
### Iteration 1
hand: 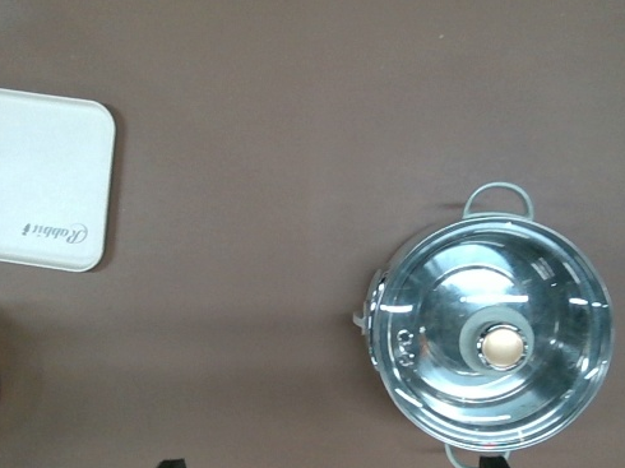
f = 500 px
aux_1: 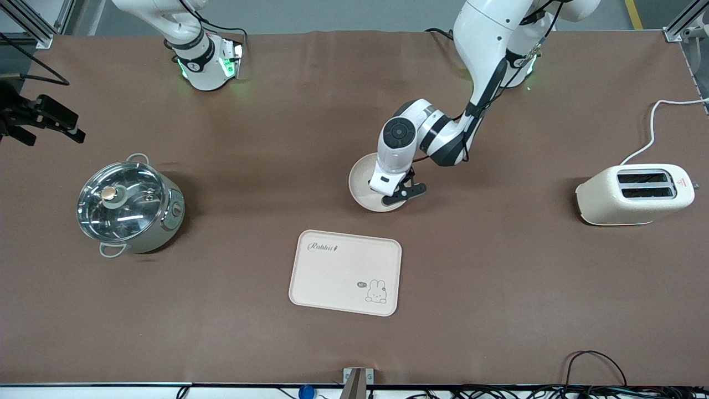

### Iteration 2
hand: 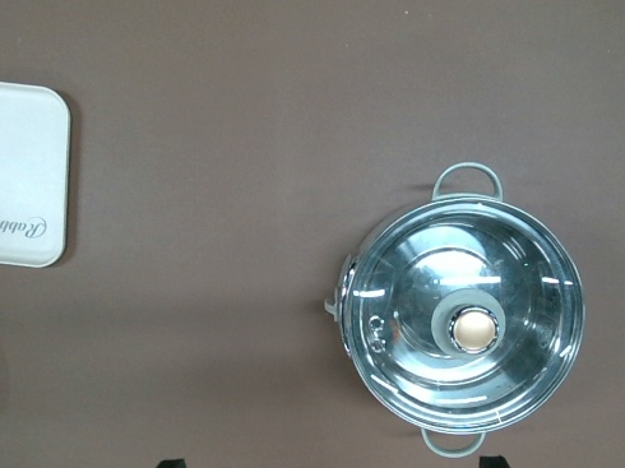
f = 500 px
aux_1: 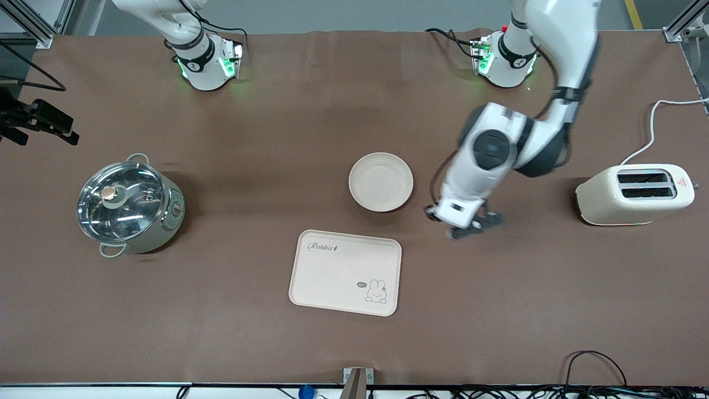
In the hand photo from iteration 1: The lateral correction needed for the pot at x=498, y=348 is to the right.
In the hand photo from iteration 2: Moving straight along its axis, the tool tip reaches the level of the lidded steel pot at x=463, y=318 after 11 inches.
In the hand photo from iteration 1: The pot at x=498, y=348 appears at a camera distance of 18 inches.
